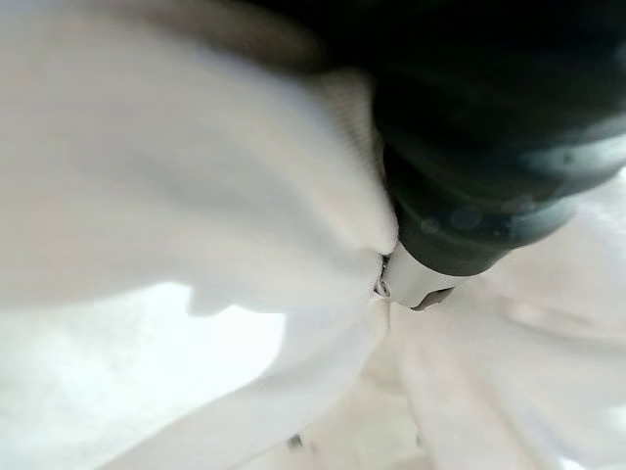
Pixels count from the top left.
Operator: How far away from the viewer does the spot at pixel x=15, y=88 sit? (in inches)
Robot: Around 2.4in.
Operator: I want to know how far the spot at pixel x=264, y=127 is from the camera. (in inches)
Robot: Close to 2.7in.
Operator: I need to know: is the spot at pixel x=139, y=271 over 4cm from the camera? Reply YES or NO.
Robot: YES.
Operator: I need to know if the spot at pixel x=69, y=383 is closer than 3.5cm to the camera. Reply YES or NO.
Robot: NO.
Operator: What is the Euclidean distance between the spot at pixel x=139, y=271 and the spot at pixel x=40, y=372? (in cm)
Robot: Estimated: 3.4cm.
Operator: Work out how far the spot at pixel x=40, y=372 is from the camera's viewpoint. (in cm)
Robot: Its depth is about 7.5cm.
